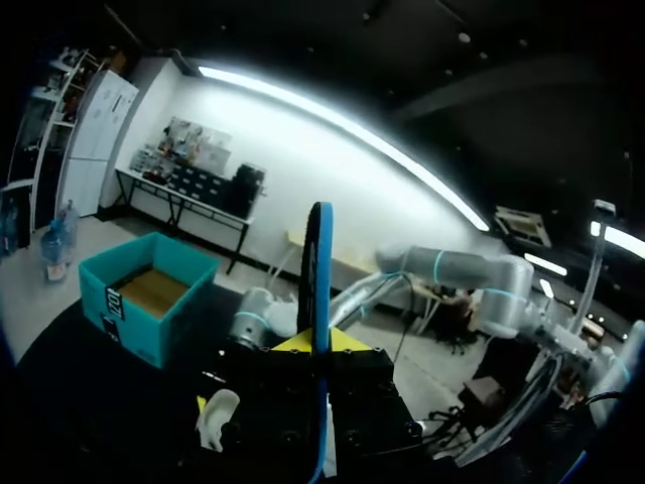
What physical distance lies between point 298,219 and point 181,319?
2732mm

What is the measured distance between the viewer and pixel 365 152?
121.34 inches

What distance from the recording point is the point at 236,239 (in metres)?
2.991

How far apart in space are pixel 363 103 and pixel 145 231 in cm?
375.0

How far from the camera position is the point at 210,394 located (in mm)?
341

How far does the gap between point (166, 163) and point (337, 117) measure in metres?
2.566

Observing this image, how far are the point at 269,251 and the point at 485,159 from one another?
3868 millimetres

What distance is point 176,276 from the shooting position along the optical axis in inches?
25.71

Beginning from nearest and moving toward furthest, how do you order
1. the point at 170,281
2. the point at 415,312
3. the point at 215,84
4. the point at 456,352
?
the point at 170,281 < the point at 215,84 < the point at 456,352 < the point at 415,312

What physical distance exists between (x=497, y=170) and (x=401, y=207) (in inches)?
77.94

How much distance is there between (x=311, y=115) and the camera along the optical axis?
9.104ft

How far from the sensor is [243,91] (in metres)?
2.455

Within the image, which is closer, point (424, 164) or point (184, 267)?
point (184, 267)

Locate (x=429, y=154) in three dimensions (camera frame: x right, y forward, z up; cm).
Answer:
(178.1, 301.0, 155.3)

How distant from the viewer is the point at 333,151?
9.747 ft

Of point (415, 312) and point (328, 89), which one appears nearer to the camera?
point (328, 89)

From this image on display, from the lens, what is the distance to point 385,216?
3386 millimetres

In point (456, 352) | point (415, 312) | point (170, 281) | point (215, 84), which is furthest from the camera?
point (415, 312)

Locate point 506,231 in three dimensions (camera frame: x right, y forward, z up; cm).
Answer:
(350.6, 295.6, 30.8)

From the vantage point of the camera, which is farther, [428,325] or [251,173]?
[428,325]

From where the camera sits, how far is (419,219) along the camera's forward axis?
3.563 metres

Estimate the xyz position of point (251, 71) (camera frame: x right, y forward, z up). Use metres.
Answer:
(-1.052, 2.178, 2.574)

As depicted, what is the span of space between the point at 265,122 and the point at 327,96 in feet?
3.183
